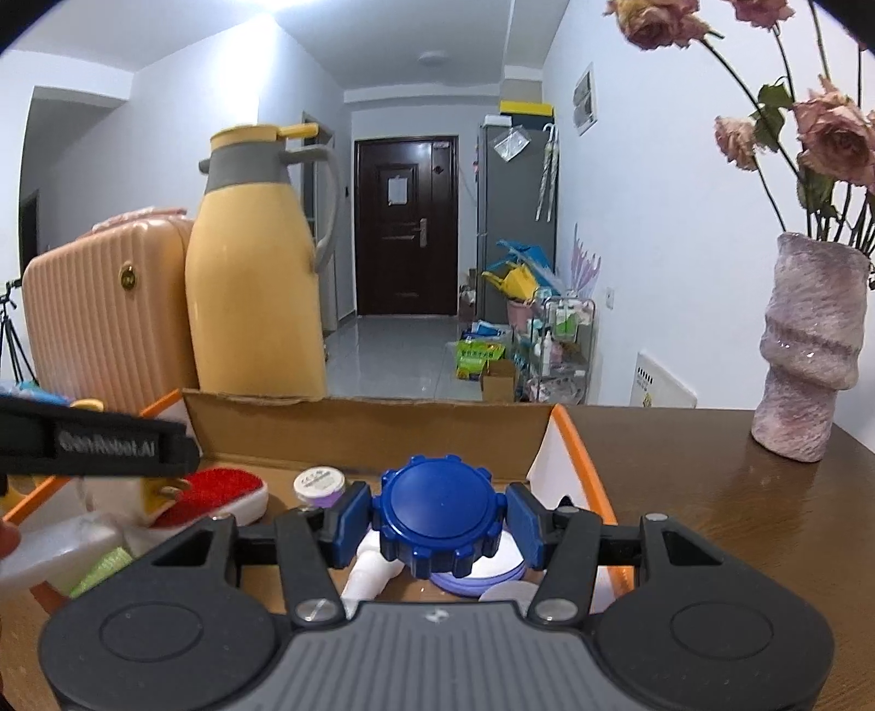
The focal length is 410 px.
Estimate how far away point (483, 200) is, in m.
2.612
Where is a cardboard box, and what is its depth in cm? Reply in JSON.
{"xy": [499, 373], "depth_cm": 209.1}
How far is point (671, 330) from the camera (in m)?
1.069
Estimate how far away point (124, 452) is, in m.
0.094
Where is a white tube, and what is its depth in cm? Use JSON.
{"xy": [372, 571], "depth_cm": 20.2}
